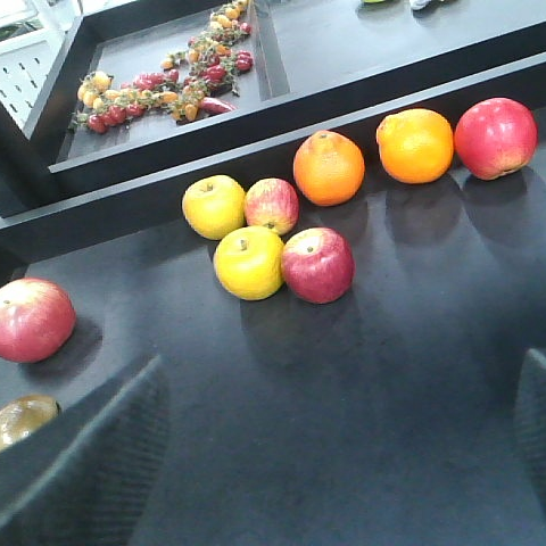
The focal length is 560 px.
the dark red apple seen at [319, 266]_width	3.0 in
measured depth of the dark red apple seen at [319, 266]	22.4 in
